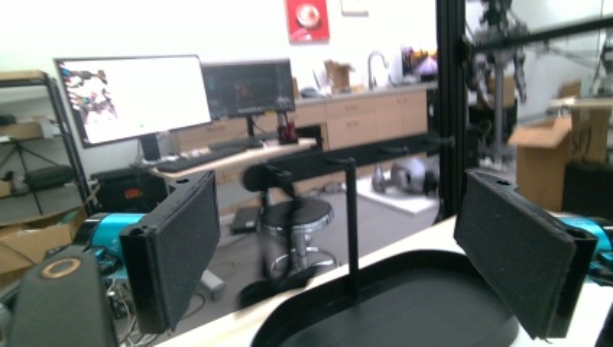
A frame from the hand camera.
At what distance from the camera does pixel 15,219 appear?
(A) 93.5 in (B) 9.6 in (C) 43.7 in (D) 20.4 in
(A)

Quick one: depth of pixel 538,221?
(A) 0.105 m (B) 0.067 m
(B)

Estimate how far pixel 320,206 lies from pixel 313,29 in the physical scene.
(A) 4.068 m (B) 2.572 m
(B)

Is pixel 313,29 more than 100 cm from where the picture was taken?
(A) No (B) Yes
(B)

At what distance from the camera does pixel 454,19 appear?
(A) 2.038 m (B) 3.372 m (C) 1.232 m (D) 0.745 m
(C)

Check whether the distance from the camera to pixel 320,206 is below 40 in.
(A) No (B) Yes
(A)

